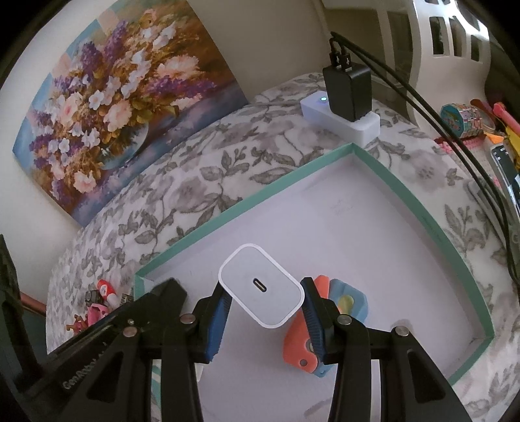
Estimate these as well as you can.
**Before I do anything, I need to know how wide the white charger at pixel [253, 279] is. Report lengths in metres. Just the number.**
0.03

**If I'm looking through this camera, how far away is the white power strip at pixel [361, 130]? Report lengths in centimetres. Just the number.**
19

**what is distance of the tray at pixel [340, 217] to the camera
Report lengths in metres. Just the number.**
0.17

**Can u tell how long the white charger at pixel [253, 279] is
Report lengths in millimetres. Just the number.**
42

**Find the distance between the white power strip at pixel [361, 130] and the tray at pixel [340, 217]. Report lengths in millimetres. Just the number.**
110

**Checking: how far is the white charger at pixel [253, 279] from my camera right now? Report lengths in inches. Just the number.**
4

